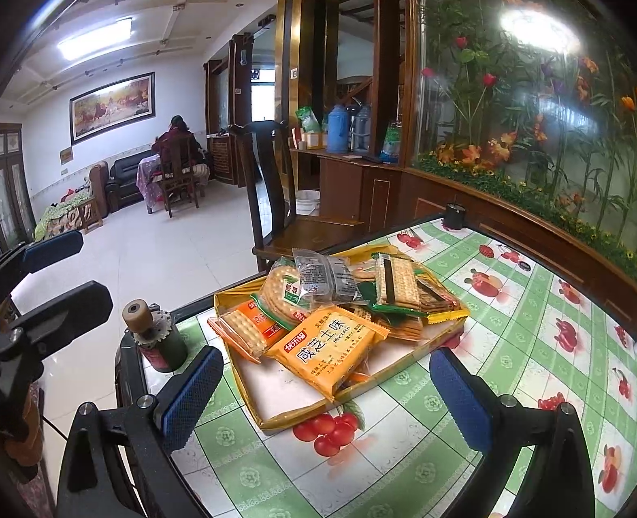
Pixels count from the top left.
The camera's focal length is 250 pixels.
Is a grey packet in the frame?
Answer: yep
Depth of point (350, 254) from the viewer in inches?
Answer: approx. 14.8in
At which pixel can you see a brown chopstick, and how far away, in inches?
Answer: can't see any brown chopstick
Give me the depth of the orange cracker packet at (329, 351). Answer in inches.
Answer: approx. 8.1in
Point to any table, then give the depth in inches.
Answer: (501, 341), 10.7in
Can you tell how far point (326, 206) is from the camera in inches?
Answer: approx. 70.8in
